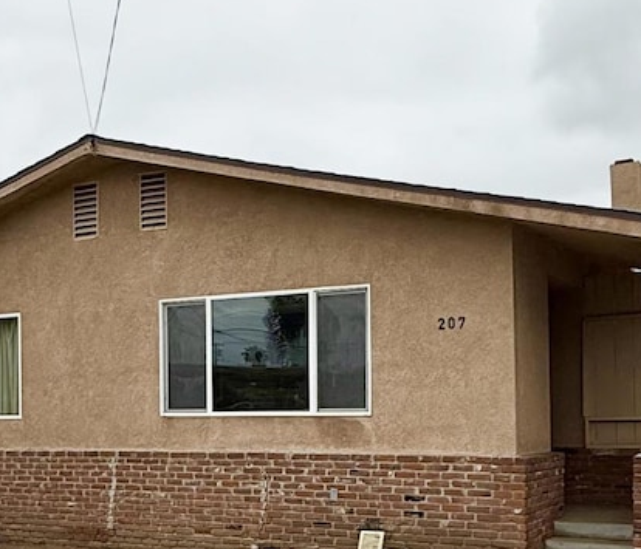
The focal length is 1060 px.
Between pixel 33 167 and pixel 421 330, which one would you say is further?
pixel 33 167

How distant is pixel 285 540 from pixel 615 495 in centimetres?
375

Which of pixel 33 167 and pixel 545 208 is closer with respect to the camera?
pixel 545 208

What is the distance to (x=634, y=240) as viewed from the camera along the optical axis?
9415 millimetres

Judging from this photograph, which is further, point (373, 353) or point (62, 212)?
point (62, 212)

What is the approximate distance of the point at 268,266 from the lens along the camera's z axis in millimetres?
10797

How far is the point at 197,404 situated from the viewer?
36.9 ft

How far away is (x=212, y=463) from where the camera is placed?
36.2 feet

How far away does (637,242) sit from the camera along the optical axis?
9658 millimetres

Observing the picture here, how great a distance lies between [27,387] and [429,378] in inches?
203

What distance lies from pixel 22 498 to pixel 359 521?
448 centimetres

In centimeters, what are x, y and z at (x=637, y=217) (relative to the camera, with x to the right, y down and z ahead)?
(262, -47, 880)

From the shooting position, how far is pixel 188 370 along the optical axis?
11.3 m

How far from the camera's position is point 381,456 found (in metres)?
10.1

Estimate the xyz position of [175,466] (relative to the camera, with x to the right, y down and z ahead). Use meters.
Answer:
(-1.55, 2.06, 11.26)

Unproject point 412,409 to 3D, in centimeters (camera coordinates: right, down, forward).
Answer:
(87, 127, 996)

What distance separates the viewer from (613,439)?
37.4ft

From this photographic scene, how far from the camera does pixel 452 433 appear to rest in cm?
975

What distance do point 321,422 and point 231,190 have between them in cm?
262

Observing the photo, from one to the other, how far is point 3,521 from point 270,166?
5.56 m

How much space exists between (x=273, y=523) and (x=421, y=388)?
2.15m
